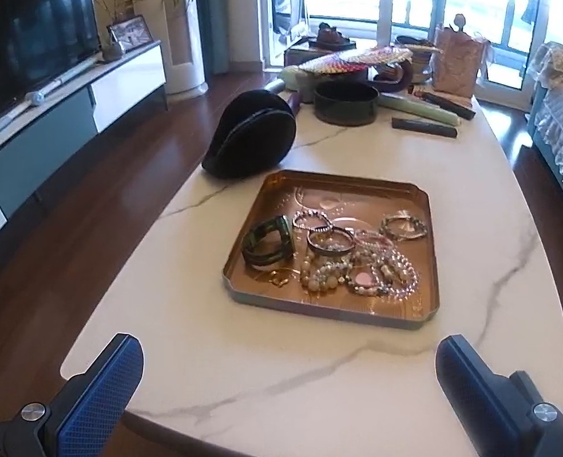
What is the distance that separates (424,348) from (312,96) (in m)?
0.633

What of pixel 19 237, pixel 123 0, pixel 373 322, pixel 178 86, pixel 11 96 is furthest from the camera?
pixel 178 86

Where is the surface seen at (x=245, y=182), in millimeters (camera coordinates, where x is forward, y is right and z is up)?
(579, -59, 76)

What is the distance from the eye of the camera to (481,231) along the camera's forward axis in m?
0.477

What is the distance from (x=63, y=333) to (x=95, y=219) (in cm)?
48.9

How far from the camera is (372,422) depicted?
290mm

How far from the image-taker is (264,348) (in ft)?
1.175

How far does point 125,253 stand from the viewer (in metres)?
1.058

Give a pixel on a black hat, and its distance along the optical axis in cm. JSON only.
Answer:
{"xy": [253, 141], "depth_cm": 52.4}

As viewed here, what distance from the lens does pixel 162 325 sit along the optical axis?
1.244ft

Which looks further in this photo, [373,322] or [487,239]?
[487,239]

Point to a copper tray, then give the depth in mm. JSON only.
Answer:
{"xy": [424, 304], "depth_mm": 387}

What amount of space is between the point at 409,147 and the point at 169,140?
1247mm

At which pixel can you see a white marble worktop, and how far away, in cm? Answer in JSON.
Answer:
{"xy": [344, 378], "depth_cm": 32.7}

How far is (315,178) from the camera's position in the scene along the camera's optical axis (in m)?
0.564

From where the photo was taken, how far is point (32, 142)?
99.6 cm

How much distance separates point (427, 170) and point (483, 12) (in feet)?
10.415

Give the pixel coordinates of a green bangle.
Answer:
(267, 241)

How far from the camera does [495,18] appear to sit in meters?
2.520

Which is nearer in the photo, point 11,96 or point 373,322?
point 373,322

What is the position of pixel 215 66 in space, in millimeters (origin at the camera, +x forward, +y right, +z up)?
(2216, -457, 1113)

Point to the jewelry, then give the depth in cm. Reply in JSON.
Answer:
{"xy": [344, 255], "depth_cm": 44.0}
